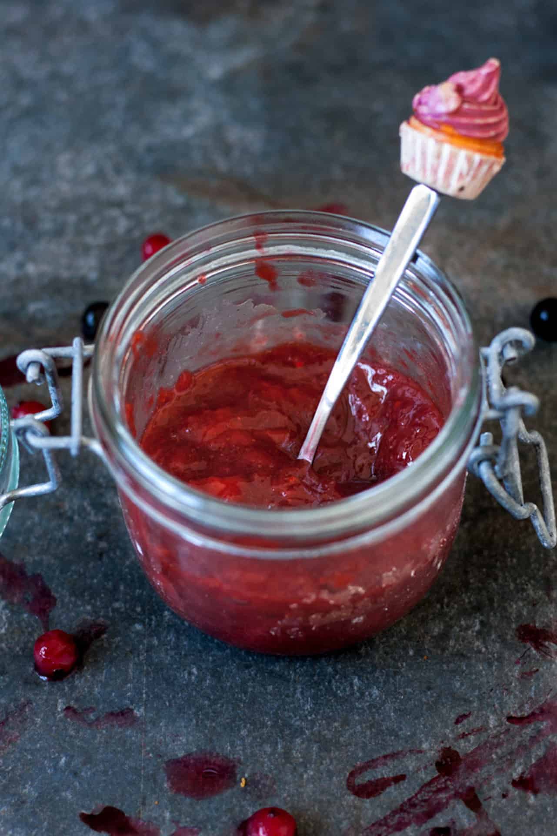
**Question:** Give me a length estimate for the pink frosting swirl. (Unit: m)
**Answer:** I'd say 0.020 m.

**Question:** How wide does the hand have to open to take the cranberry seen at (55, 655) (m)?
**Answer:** 0.011 m wide.

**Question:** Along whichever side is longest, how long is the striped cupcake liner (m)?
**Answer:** I make the striped cupcake liner about 0.020 m.

